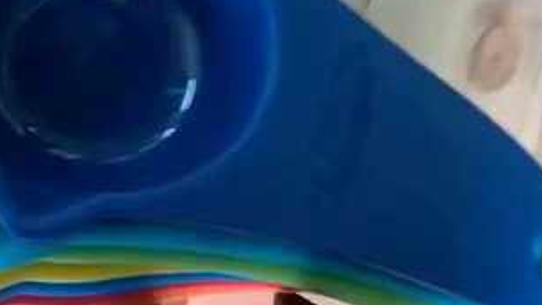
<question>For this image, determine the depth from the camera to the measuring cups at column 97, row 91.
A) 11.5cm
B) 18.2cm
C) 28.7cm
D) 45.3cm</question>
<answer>A)</answer>
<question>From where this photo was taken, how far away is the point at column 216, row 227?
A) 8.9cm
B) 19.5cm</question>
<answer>A)</answer>
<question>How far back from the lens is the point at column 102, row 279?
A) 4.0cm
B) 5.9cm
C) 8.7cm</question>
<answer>C)</answer>
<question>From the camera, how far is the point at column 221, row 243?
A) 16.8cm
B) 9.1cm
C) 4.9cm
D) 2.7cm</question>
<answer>B)</answer>
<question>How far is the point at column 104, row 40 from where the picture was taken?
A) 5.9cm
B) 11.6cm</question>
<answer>B)</answer>
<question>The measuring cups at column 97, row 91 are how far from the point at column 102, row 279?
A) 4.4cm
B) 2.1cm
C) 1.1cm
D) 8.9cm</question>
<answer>A)</answer>
